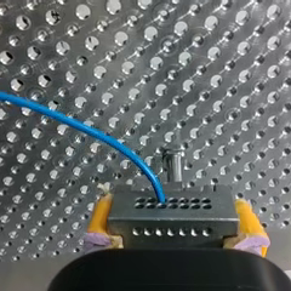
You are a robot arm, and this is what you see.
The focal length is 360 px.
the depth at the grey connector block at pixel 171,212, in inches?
4.7 in
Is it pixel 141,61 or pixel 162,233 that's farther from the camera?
Pixel 141,61
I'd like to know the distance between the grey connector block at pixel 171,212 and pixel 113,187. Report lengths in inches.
7.9 in
